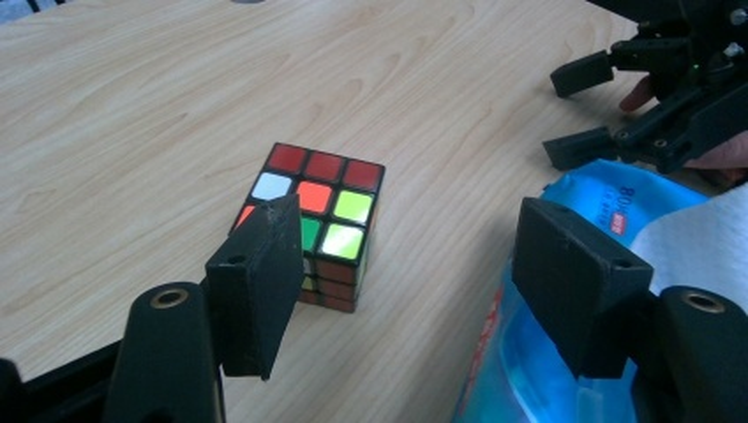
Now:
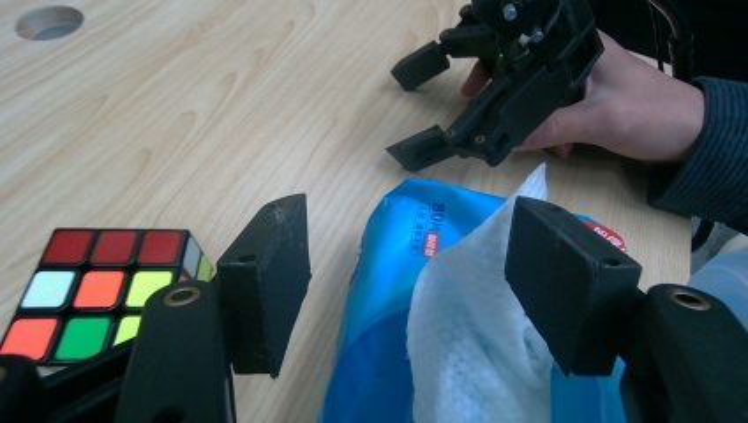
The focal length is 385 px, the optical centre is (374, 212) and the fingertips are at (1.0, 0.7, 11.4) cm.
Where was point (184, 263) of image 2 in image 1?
[380, 192]
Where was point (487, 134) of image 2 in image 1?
[670, 140]
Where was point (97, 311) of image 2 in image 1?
[310, 213]
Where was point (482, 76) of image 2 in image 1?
[647, 93]
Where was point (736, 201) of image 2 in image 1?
out of view
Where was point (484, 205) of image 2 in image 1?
[682, 195]
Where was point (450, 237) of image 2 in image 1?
[637, 219]
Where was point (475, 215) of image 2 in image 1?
[669, 204]
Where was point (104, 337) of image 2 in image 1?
[316, 236]
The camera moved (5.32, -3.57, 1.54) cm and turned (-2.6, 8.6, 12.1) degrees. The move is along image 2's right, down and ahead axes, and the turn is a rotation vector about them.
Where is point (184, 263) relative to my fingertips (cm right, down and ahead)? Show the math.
In image 1: (380, 192)
Lens distortion: small
With the camera's turn undone = (380, 192) rotated by (2.6, -8.6, -12.1) degrees = (316, 180)
Disparity in x = 316 − 184 = 132 px
Pixels from centre = 316 − 374 = -58 px
Depth = (focal length × move right − pixels from centre × move ahead) ÷ disparity = (385 × 5.32 − (-58) × 1.54) ÷ 132 = (2048.2 − (-89.32)) ÷ 132 = 2137.52 ÷ 132 = 16.2 cm
Right of the camera = (x − centre x) × depth ÷ focal length = (184 − 374) × 16.2 ÷ 385 = -8.0 cm
Down from the camera = (y − centre y) × depth ÷ focal length = (263 − 212) × 16.2 ÷ 385 = 2.1 cm
Offset = (right, down, depth) − fingertips = (-8.0, 2.1, 16.2) − (1.0, 0.7, 11.4) = (-9.0, 1.4, 4.8) cm
Between the fingers? no
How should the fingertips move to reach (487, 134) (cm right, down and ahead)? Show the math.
In image 1: (670, 140)
Lens distortion: small
With the camera's turn undone = (670, 140) rotated by (2.6, -8.6, -12.1) degrees = (569, 79)
Disparity in x = 569 − 487 = 82 px
Pixels from centre = 569 − 374 = 195 px
Depth = (focal length × move right − pixels from centre × move ahead) ÷ disparity = (385 × 5.32 − 195 × 1.54) ÷ 82 = (2048.2 − 300.3) ÷ 82 = 1747.9 ÷ 82 = 21.3 cm
Right of the camera = (x − centre x) × depth ÷ focal length = (487 − 374) × 21.3 ÷ 385 = 6.3 cm
Down from the camera = (y − centre y) × depth ÷ focal length = (134 − 212) × 21.3 ÷ 385 = -4.3 cm
Offset = (right, down, depth) − fingertips = (6.3, -4.3, 21.3) − (1.0, 0.7, 11.4) = (5.3, -5.0, 9.9) cm
Between the fingers? no
